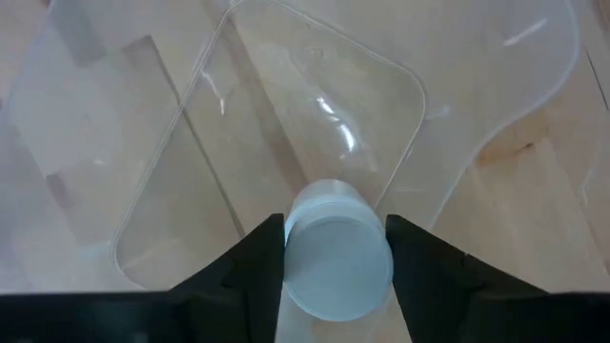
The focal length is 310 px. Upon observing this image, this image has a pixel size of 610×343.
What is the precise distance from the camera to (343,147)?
0.168m

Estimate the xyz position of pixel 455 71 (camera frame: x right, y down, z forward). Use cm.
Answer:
(8.0, -5.6, 16.6)

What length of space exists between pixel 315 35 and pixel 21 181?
0.177 meters

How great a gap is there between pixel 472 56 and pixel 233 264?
16.7 centimetres

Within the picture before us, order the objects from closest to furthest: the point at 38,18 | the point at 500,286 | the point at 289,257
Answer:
the point at 500,286, the point at 289,257, the point at 38,18

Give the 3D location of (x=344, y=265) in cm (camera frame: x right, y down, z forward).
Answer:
(1.2, 2.8, 9.6)

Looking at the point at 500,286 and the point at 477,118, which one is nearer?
the point at 500,286

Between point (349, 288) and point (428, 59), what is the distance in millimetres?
130

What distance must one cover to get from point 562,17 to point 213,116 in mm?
196

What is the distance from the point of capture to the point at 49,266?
0.557ft

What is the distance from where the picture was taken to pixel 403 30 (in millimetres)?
164

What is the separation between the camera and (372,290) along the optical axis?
96mm

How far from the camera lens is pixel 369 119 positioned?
167 mm

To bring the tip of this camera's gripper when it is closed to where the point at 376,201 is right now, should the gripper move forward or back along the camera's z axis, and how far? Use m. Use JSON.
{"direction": "forward", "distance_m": 0.061}

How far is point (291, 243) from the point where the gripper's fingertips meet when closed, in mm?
20

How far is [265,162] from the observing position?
16.7 cm

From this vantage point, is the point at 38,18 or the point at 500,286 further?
the point at 38,18

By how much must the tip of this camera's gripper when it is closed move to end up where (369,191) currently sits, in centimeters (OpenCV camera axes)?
(2.4, -1.0, 6.0)

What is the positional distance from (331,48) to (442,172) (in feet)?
0.299

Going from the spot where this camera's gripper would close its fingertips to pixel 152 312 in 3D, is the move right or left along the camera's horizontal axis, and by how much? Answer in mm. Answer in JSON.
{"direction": "left", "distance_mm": 28}

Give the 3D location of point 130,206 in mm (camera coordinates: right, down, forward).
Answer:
(-97, 17, 168)

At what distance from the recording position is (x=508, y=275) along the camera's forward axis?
64 millimetres

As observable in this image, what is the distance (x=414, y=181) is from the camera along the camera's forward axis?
17.0cm

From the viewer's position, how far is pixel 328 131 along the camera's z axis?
6.57 inches

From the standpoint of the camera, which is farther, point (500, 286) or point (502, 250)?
point (502, 250)

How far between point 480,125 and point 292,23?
11.6 cm

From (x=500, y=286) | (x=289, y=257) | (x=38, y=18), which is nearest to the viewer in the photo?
(x=500, y=286)
